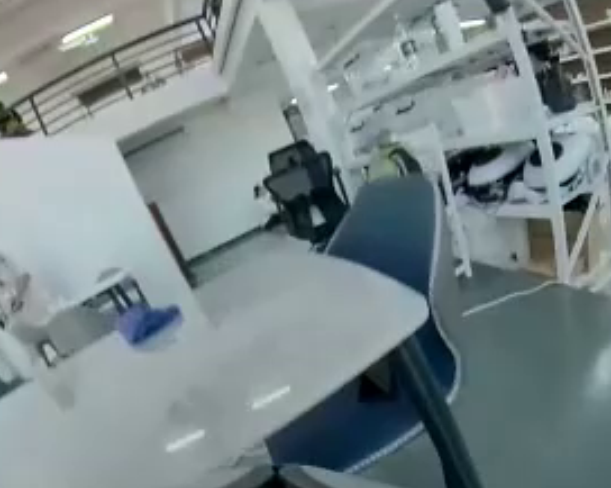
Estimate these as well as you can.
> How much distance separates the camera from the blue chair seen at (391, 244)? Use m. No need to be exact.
0.62
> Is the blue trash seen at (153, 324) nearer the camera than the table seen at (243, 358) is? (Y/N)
N
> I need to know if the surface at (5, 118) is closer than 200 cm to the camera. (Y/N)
N
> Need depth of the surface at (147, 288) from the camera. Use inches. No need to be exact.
137
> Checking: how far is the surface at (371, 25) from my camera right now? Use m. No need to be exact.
1.87
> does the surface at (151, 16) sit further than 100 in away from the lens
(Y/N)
Y
